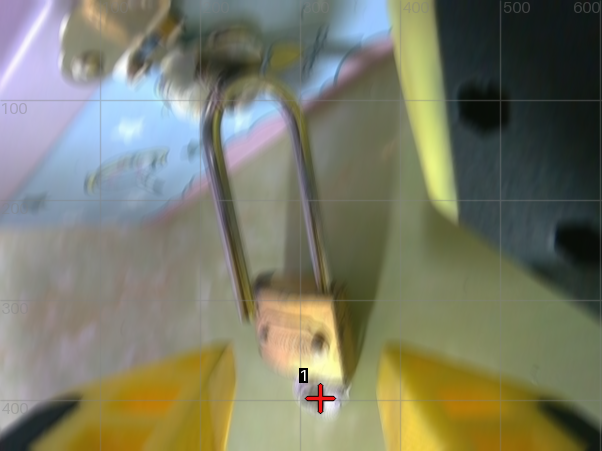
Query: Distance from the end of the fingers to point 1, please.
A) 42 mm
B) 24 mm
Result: B)
